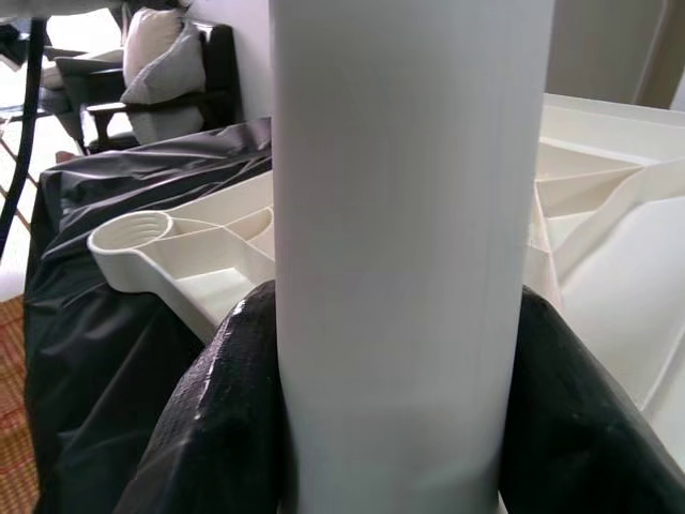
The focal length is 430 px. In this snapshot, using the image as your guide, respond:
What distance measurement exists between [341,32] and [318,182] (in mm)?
19

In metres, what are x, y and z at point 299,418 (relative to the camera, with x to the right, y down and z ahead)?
(-0.006, 0.025, 0.063)

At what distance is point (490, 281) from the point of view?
0.057m

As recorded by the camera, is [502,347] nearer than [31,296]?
Yes

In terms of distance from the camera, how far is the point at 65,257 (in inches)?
11.03

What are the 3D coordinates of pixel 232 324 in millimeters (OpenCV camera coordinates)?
(-17, 12, 69)

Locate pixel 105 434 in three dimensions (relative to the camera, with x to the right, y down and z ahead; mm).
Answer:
(-97, 76, 178)

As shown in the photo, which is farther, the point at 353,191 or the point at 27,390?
the point at 27,390

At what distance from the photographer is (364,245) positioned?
2.18 inches

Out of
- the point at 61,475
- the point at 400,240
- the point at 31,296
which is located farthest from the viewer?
the point at 31,296

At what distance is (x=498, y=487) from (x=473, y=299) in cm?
3.3

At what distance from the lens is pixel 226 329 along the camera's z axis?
0.069 meters

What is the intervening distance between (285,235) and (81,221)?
0.342 meters

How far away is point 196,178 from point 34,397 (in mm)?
285

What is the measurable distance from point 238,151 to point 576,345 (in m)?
0.493

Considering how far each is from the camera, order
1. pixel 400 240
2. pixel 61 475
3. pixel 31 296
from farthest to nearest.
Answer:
pixel 31 296, pixel 61 475, pixel 400 240

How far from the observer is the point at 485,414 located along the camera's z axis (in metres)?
0.061

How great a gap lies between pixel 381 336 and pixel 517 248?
0.023m

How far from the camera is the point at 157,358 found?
0.203m

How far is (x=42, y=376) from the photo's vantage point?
205 mm

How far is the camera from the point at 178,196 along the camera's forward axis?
0.408 m

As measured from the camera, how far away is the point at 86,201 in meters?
0.402

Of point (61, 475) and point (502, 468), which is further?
point (61, 475)
